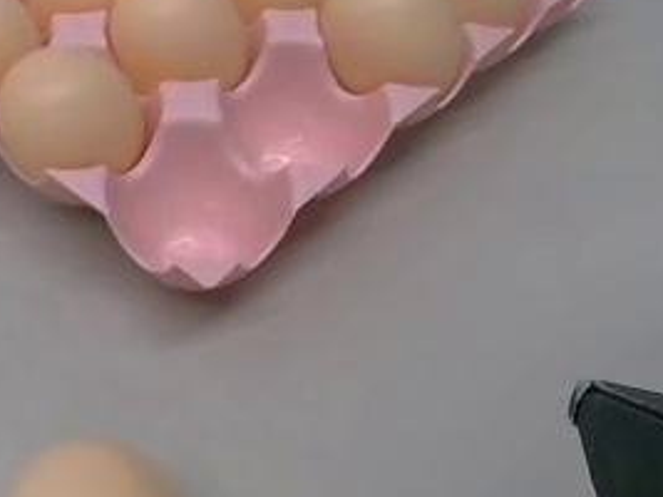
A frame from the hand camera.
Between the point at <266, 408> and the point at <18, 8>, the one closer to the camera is the point at <266, 408>.
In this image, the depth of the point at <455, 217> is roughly 30.5 cm.
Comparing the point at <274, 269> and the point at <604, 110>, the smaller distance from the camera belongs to the point at <274, 269>.
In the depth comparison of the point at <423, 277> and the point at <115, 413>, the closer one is the point at <115, 413>.
